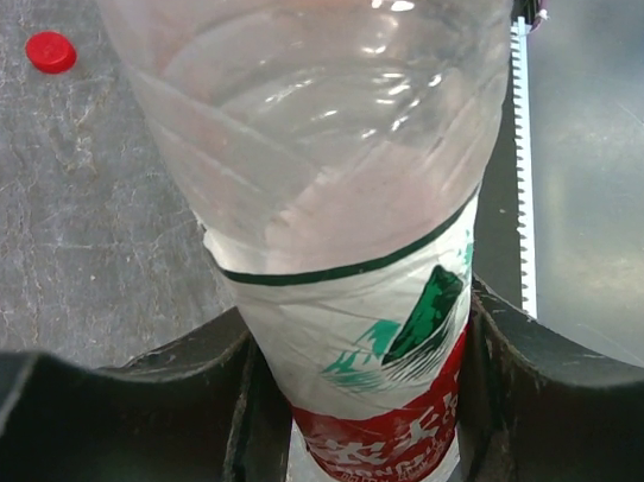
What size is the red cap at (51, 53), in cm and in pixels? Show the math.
Real size ≈ 3.5 cm
Edges: (34, 36), (68, 69)
Apparent size = √((68 - 34)² + (69 - 36)²) = 47 px
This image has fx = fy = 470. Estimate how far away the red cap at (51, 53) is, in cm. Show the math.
Distance from the camera = focal length × real size / apparent size = 470 × 3.5 / 47 = 35.0 cm
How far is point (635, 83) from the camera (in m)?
0.497
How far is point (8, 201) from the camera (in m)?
0.332
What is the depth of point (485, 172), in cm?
42.3
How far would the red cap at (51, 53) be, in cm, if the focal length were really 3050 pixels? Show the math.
Distance from the camera = focal length × real size / apparent size = 3050 × 3.5 / 47 = 227.1 cm
